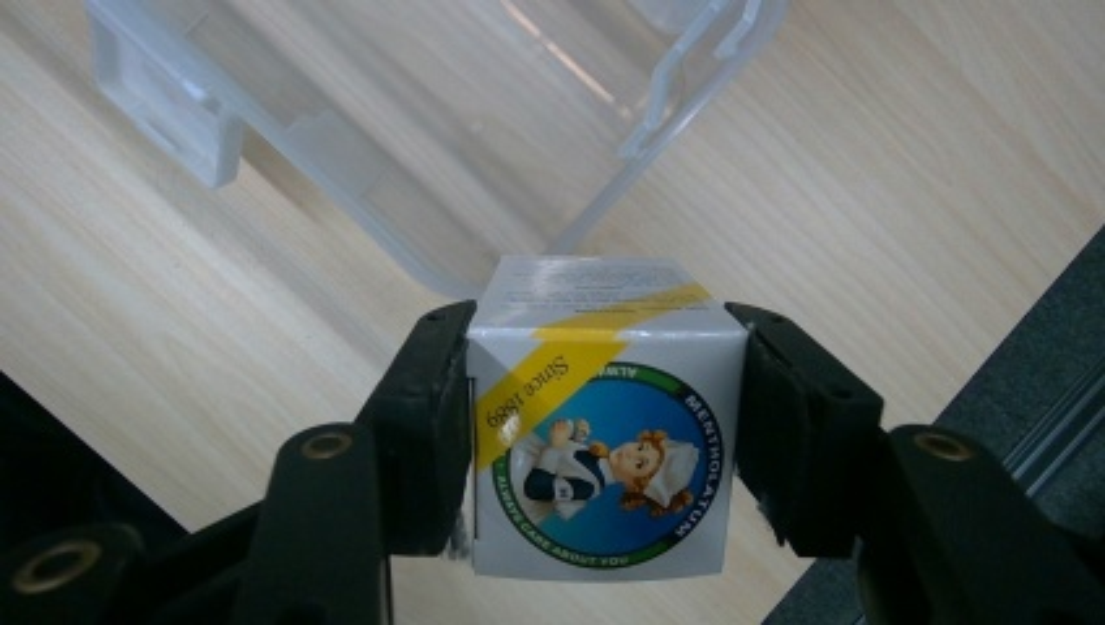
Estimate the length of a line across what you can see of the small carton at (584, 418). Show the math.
True span ≈ 4.0 cm
Edges: (473, 408), (735, 433)
Apparent span = √((735 - 473)² + (433 - 408)²) = 263 px
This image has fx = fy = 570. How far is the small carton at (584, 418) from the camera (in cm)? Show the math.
Distance = focal length · true span / apparent span = 570 · 4.0 / 263 = 8.7 cm
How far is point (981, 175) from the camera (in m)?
0.330
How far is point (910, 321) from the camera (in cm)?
32.6
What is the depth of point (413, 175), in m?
0.301
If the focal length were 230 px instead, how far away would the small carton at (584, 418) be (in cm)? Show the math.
Distance = focal length · true span / apparent span = 230 · 4.0 / 263 = 3.5 cm
